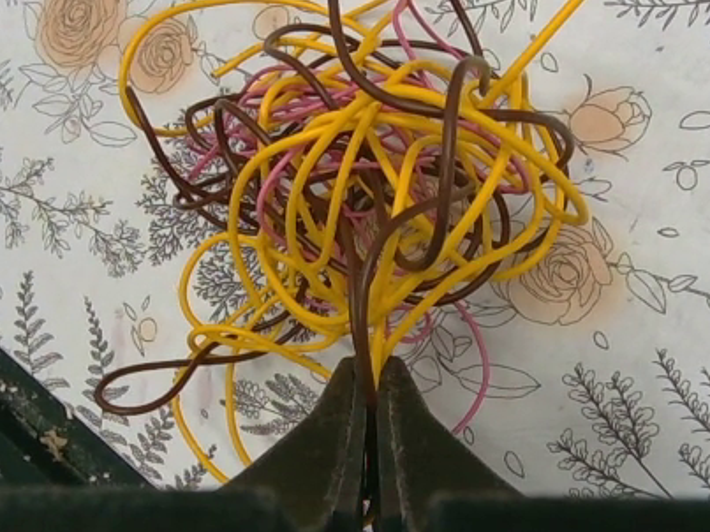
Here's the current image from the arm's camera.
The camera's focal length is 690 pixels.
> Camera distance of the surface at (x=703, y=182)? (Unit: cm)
approx. 15.8 cm
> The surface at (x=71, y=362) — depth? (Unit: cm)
approx. 22.9 cm
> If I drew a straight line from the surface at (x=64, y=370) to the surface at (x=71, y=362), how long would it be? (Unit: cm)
approx. 0.4 cm
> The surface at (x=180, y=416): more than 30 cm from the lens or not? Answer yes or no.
no
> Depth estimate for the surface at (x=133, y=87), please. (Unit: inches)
approx. 9.2 in
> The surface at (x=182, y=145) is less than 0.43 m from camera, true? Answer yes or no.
yes
